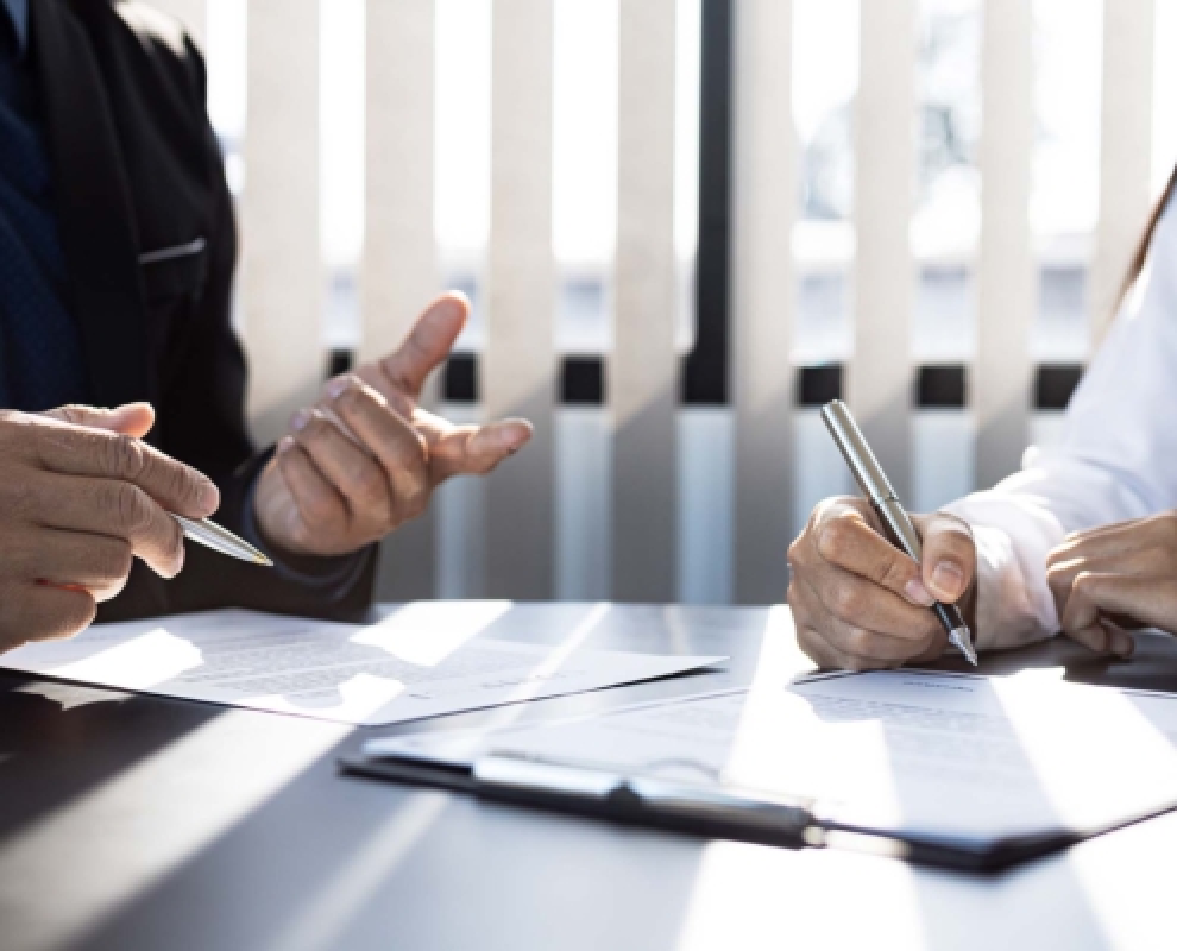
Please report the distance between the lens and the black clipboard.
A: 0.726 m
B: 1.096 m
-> A
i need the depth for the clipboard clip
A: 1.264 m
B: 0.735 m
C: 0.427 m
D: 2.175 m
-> B
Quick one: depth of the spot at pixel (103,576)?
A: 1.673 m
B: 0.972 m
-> B
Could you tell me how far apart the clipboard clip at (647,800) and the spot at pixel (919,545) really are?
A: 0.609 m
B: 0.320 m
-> B
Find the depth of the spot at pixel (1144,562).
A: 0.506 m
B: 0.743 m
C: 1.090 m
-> C
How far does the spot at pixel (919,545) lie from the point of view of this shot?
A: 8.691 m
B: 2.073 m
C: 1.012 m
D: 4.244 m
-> C
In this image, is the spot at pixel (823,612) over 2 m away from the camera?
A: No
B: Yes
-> A
